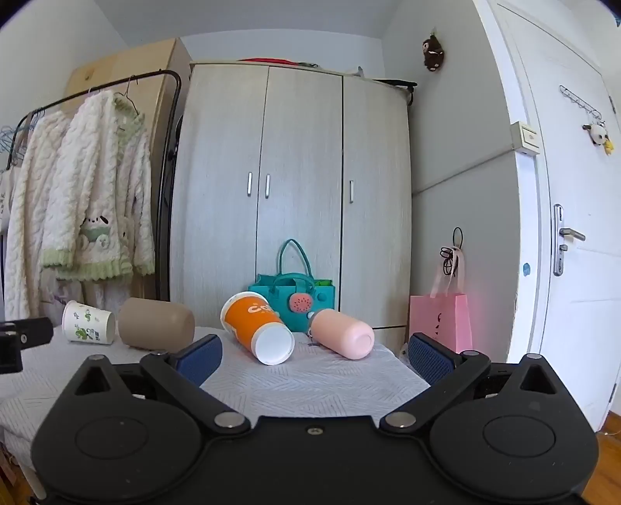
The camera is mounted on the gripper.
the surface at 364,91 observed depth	118 cm
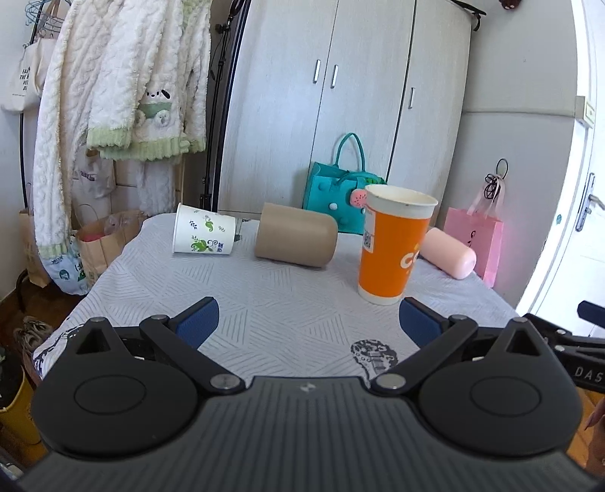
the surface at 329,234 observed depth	37 cm
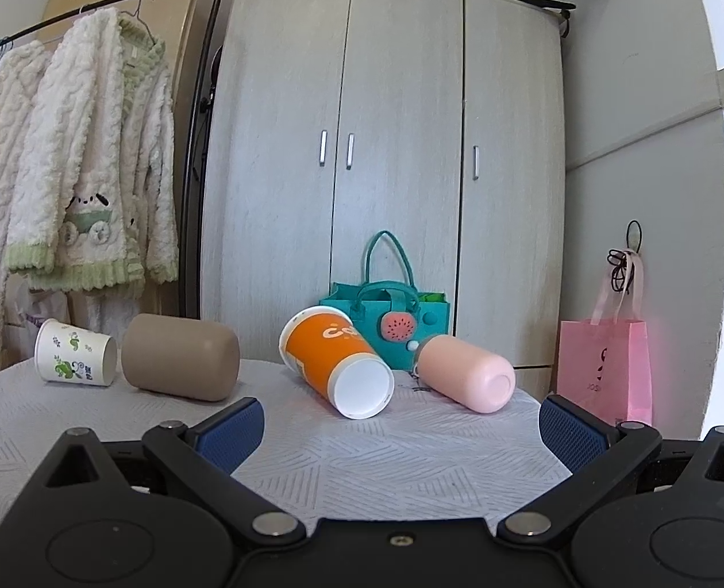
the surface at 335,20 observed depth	105 cm
